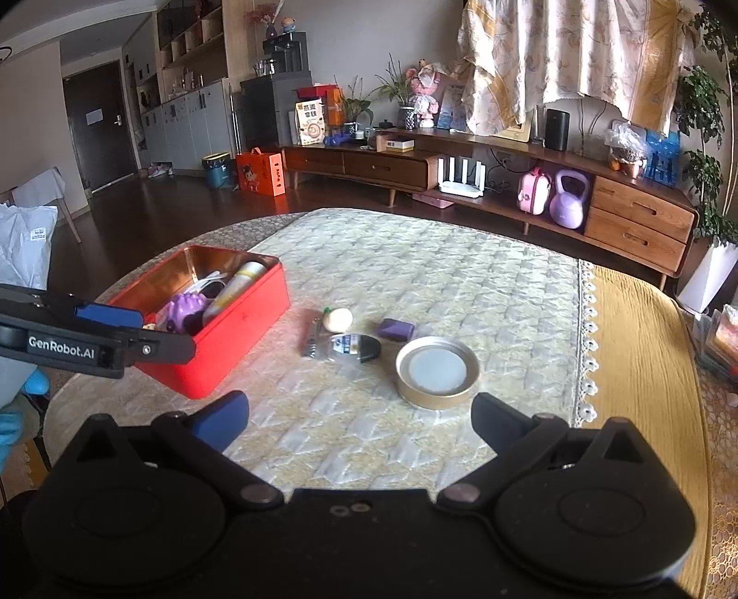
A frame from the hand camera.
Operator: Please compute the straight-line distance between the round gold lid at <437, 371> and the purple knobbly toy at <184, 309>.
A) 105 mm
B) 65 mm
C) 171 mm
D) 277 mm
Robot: D) 277 mm
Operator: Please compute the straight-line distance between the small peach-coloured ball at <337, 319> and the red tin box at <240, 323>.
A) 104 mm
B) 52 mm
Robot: A) 104 mm
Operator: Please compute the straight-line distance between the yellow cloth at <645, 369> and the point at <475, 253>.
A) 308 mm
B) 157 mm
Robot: A) 308 mm
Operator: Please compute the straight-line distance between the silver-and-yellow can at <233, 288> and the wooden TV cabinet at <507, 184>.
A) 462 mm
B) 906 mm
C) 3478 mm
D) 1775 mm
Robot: D) 1775 mm
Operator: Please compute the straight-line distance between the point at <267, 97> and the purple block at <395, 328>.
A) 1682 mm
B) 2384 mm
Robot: B) 2384 mm
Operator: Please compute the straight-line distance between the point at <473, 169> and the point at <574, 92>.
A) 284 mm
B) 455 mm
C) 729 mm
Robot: C) 729 mm
